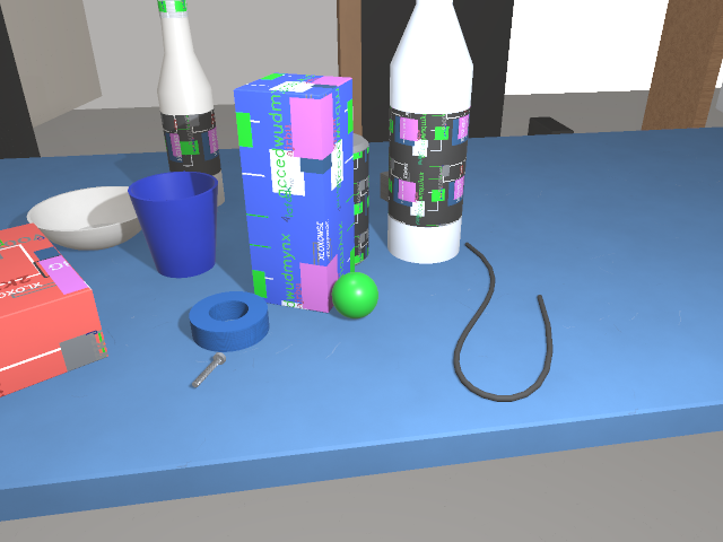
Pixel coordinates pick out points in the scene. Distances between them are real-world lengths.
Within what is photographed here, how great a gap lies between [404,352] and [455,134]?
211 millimetres

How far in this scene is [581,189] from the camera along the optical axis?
79.5 cm

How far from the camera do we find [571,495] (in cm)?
139.4

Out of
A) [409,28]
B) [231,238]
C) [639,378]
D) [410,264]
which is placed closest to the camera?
[639,378]

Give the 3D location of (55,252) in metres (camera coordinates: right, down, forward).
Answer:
(-0.249, -0.015, 0.500)

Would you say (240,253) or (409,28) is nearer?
(409,28)

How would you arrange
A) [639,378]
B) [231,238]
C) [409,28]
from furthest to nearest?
1. [231,238]
2. [409,28]
3. [639,378]

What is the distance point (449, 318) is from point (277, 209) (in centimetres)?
17.2

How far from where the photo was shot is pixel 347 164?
51.9cm

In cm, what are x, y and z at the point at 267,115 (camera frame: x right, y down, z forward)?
(-7.1, -11.7, 46.0)

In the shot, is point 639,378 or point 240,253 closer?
point 639,378

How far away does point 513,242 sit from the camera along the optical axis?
653mm

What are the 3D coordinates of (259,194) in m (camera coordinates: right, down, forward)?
(-0.083, -0.062, 0.495)

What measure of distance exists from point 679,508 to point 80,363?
1372 millimetres

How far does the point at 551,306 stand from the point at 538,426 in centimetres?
15.8

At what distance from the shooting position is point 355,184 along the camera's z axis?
1.843 ft

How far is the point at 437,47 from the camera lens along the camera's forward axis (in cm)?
52.0

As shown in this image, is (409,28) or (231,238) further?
(231,238)

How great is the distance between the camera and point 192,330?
48.7 centimetres

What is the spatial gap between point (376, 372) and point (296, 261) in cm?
12.2

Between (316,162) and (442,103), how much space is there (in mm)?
143

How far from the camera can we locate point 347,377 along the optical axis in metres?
0.45

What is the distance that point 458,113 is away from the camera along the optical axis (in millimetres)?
546
